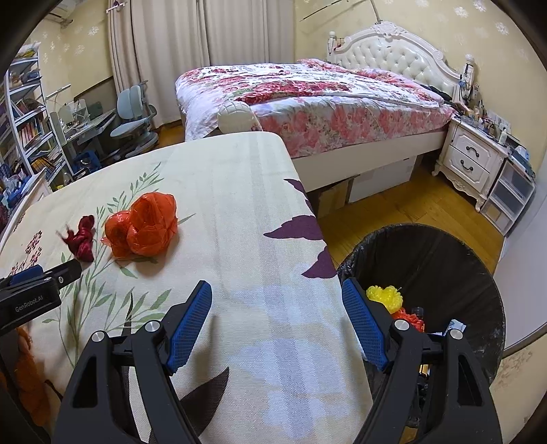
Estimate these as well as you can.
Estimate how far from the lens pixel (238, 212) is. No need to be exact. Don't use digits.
nineteen centimetres
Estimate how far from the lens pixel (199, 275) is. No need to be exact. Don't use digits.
fourteen centimetres
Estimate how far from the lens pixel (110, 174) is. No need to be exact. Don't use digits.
twenty-seven centimetres
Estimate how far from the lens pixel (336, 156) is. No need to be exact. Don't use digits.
seventy-seven centimetres
